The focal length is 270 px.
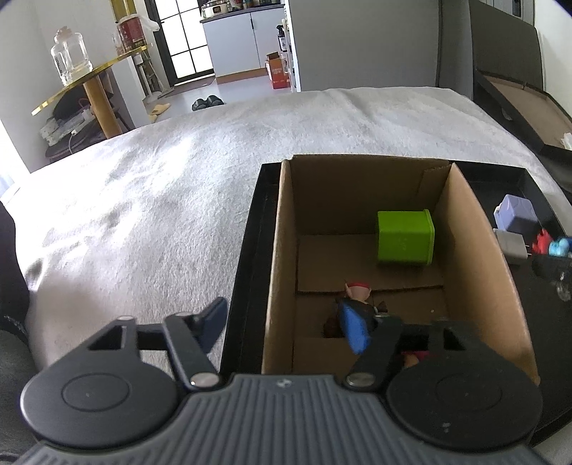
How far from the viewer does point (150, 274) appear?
262 millimetres

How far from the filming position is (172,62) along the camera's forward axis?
2.311 meters

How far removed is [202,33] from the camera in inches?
83.00

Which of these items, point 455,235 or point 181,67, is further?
point 181,67

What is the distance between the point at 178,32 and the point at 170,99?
0.854 meters

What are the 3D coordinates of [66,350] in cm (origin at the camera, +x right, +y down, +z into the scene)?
(-24.9, 13.0, 21.0)

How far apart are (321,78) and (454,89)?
0.784 m

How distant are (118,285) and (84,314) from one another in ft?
0.196

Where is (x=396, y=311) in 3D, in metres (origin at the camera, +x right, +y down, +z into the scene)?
(0.092, 0.059, 0.195)

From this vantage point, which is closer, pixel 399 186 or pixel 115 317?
pixel 399 186

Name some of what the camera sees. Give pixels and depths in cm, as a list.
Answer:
- white fuzzy blanket [161, 214]: 33.1 cm
- gold side table [89, 89]: 66.2 cm
- green cube [405, 238]: 18.8 cm

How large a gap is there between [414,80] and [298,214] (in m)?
1.565

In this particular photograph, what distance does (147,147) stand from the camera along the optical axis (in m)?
0.518

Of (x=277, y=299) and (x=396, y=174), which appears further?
(x=396, y=174)

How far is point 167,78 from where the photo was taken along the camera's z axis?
2.432 metres

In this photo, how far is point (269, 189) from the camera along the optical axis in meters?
0.310

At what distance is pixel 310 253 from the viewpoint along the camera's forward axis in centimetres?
23.9

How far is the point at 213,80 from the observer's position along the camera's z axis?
93.12 inches
